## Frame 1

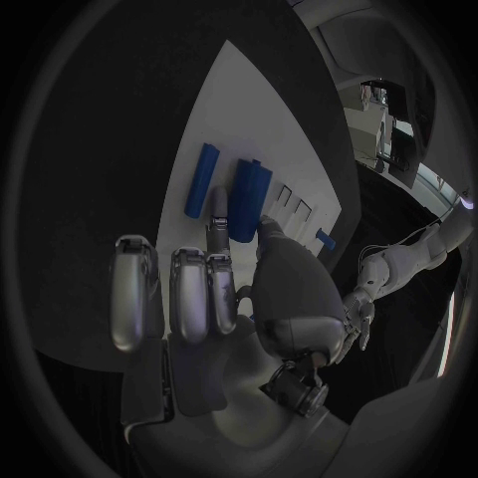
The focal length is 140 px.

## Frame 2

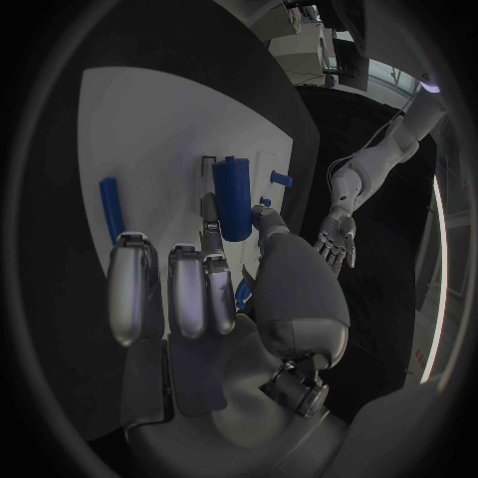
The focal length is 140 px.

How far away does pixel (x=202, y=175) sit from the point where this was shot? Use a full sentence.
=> Measured from the camera, pixel (x=202, y=175) is 5.5 in away.
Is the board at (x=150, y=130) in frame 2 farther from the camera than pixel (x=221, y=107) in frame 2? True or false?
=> False.
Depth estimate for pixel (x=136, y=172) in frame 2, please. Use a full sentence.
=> From where the picture was taken, pixel (x=136, y=172) in frame 2 is about 3.7 in away.
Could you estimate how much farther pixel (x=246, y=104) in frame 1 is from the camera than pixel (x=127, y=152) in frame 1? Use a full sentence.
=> With pixel (x=127, y=152) in frame 1 set to zero depth, pixel (x=246, y=104) in frame 1 sits at 0.9 in.
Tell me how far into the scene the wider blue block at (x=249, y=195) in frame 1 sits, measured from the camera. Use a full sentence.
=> The z-distance from the camera to the wider blue block at (x=249, y=195) in frame 1 is 4.5 in.
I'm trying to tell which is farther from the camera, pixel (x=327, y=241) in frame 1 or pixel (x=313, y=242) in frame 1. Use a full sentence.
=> Ranking pixel (x=327, y=241) in frame 1 and pixel (x=313, y=242) in frame 1 by depth, the farther comes out as pixel (x=313, y=242) in frame 1.
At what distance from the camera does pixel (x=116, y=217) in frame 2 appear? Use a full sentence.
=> Looking through the camera, pixel (x=116, y=217) in frame 2 is about 3.1 in away.
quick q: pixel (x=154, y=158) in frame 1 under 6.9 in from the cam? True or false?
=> True.
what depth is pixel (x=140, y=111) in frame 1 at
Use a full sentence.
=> Measured from the camera, pixel (x=140, y=111) in frame 1 is 2.7 in away.
